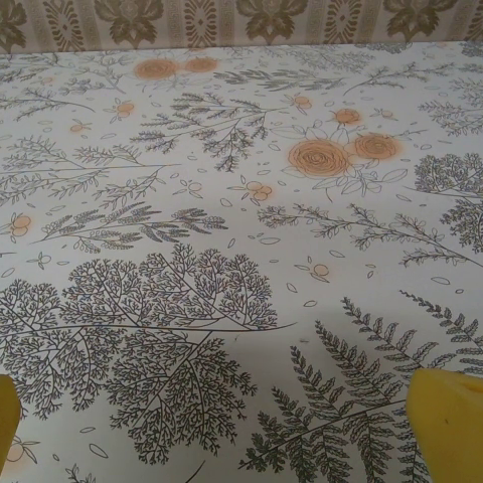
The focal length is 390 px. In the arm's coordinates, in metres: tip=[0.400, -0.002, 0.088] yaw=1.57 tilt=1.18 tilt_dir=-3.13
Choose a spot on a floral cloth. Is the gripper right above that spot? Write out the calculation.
Floral cloth: at (210, 252)
Going straight down, the gripper lands at: (221, 466)
Error right in the image ≈ -0.001 m
Error up in the image ≈ 0.104 m
Image right, in the arm's axes = (cos(yaw), sin(yaw)) = (cos(1.57), sin(1.57)) = (0.001, 1.000)
Image up, in the arm's axes = (-sin(yaw), cos(yaw)) = (-1.000, 0.001)
Move = error right · image right + error up · image up = -0.001 · (0.001, 1.000) + 0.104 · (-1.000, 0.001) = (-0.104, -0.001) m
Goal = tip + move = (0.400, -0.002) + (-0.104, -0.001) = (0.296, -0.003) m
Length of the move = √((-0.104)² + (-0.001)²) = 0.104 m
Lined up (within 0.02 m)? 0.104 ≥ 0.02, so no
